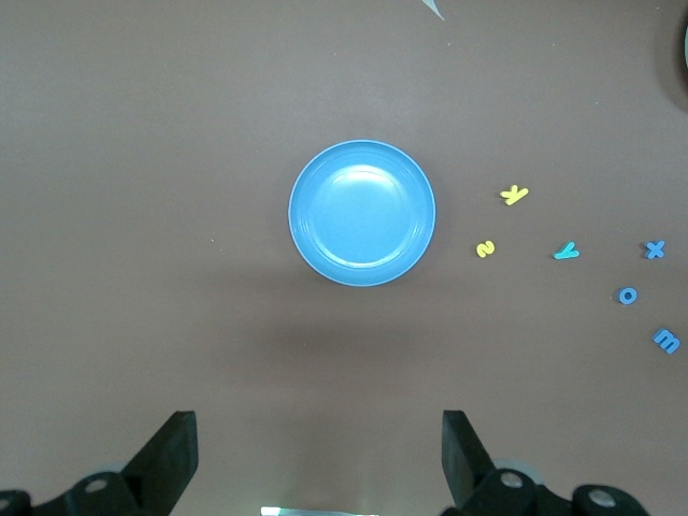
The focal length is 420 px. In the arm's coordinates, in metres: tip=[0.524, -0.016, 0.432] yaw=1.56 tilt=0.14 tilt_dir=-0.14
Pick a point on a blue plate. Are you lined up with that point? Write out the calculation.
Blue plate: at (361, 203)
Where the gripper would land: (345, 238)
Error right in the picture ≈ 0.023 m
Error up in the picture ≈ 0.048 m
Picture right, in the arm's axes = (cos(yaw), sin(yaw)) = (cos(1.56), sin(1.56)) = (0.011, 1.000)
Picture up, in the arm's axes = (-sin(yaw), cos(yaw)) = (-1.000, 0.011)
Move = error right · picture right + error up · picture up = 0.023 · (0.011, 1.000) + 0.048 · (-1.000, 0.011) = (-0.048, 0.024) m
Target = tip + move = (0.524, -0.016) + (-0.048, 0.024) = (0.476, 0.008) m
Distance to move = √((-0.048)² + 0.024²) = 0.054 m
Lined up (within 0.02 m)? 0.054 ≥ 0.02, so no
